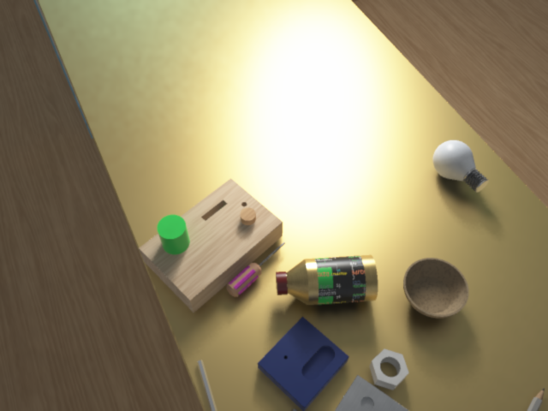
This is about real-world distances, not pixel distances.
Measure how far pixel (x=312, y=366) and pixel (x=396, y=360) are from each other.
100 mm
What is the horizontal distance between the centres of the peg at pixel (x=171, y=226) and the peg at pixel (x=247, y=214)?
102 mm
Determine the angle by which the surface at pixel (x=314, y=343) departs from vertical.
89 deg
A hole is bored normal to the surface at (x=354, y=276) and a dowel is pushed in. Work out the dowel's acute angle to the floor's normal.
19 deg
